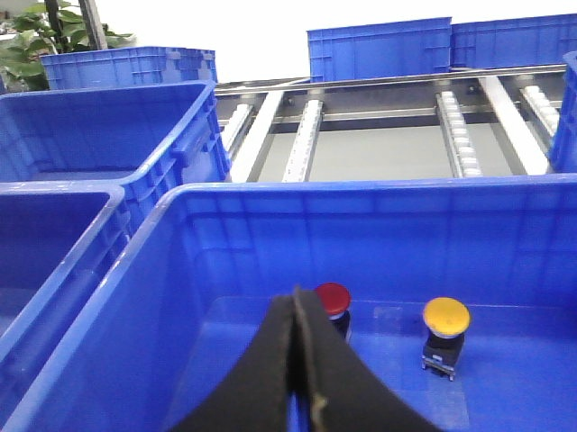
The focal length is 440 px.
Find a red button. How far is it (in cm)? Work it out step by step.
Position in the image: (335, 296)
Edges: (327, 282), (342, 312)
Apparent size = sqrt((342 - 327)^2 + (312 - 282)^2) = 34 px
Physical size ≈ 3.4 cm
Depth = focal length * physical size / apparent size = 440 * 3.4 / 34 = 44.0 cm
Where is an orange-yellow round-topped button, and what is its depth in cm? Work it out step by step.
Position in the image: (445, 315)
Edges: (446, 297), (446, 336)
Apparent size = 336 - 297 = 39 px
Physical size ≈ 3.5 cm
Depth = focal length * physical size / apparent size = 440 * 3.5 / 39 = 39.5 cm
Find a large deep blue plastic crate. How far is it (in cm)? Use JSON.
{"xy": [175, 314], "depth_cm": 45.5}
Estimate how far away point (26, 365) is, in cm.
33.1
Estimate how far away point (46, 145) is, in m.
0.868
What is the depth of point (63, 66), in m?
1.585
